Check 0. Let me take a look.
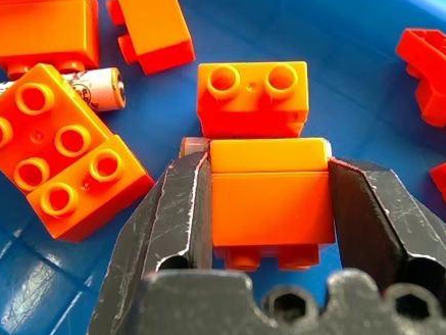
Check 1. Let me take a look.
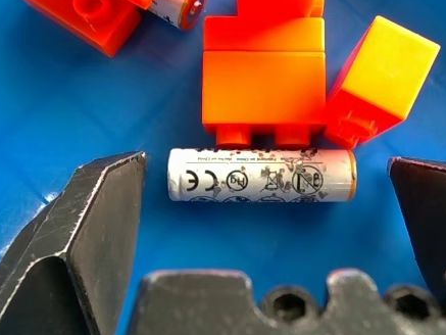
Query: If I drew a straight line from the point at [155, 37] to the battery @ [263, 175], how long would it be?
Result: Approx. 55mm.
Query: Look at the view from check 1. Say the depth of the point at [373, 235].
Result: Approx. 110mm.
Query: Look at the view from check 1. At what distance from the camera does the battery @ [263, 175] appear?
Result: Approx. 99mm.
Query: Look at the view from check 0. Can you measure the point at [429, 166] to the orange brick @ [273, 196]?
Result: Approx. 72mm.
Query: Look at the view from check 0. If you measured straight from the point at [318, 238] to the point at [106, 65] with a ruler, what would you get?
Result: Approx. 94mm.
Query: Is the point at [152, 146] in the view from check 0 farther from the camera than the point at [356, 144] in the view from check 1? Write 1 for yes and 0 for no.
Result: 1
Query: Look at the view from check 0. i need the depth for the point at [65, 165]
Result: Approx. 119mm.
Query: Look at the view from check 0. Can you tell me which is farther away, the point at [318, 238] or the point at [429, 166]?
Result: The point at [429, 166].
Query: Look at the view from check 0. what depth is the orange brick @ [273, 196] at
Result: Approx. 103mm.
